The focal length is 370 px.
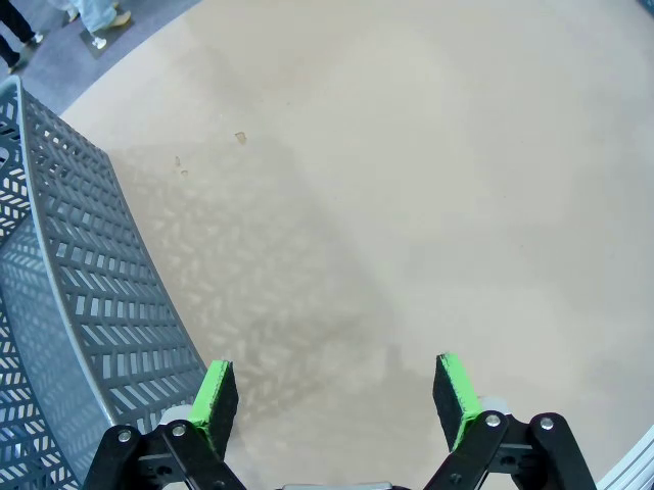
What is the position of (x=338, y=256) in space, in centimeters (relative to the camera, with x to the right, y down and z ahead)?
(0.9, 0.7, 25.5)

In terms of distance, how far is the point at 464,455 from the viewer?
0.241ft

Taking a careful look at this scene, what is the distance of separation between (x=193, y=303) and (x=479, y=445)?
23.2 centimetres

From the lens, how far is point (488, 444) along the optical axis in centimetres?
7.6

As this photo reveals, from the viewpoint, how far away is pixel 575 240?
23.3cm

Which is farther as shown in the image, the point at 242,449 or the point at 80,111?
the point at 80,111

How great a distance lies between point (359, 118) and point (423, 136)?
0.166 feet

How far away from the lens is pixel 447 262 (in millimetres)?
244

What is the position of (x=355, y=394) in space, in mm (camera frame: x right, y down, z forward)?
(20, 101, 238)

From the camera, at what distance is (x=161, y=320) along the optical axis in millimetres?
238

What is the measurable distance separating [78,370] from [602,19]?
625mm

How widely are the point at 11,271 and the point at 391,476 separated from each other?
41.3cm

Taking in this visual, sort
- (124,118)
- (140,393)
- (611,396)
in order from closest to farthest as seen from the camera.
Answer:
(140,393) → (611,396) → (124,118)

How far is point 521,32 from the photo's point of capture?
26.6 cm

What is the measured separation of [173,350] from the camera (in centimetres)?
22.7

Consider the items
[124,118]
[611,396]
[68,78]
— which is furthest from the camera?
[68,78]

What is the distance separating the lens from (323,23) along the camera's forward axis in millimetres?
291

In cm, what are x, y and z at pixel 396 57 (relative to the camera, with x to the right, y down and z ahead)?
(5.9, -15.7, 27.6)

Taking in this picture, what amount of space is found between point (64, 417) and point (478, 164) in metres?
0.420

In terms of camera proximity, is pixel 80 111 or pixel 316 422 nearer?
pixel 316 422

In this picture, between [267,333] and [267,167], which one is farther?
[267,167]

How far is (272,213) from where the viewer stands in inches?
10.49

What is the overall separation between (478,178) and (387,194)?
2.72 inches
